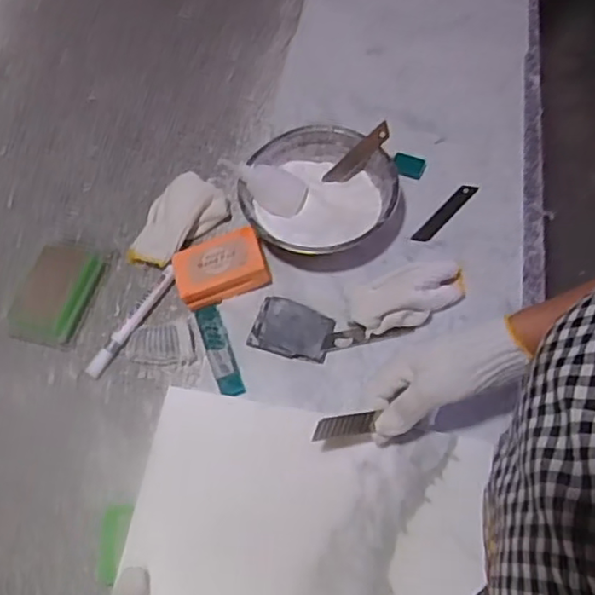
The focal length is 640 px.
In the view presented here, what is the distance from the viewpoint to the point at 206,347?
0.636m

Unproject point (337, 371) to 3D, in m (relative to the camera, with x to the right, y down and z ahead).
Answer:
(0.039, 0.072, 0.622)

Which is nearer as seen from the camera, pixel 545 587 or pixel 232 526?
pixel 545 587

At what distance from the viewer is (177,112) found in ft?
2.654

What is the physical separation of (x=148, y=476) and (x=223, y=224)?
0.306 m

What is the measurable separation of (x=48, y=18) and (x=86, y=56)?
11.3cm

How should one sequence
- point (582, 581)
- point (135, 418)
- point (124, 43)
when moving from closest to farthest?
point (582, 581)
point (135, 418)
point (124, 43)

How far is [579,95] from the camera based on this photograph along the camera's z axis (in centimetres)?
182.0

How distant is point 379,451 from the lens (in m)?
0.556

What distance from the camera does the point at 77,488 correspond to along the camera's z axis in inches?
23.28

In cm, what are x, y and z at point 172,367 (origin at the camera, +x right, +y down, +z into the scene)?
(-12.4, 7.0, 63.3)

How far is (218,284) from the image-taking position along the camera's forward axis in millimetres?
641

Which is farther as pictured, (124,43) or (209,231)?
(124,43)

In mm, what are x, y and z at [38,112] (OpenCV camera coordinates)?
(-340, -243, 840)

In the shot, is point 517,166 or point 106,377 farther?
point 517,166

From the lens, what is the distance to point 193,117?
80.4cm

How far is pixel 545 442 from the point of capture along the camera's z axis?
0.313 m

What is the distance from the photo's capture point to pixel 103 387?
63.6cm

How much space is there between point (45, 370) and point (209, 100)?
0.398 meters

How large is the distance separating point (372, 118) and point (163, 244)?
304 mm

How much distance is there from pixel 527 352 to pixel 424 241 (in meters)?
0.221

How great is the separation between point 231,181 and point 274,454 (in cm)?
33.5

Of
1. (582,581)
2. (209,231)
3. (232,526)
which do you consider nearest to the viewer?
(582,581)
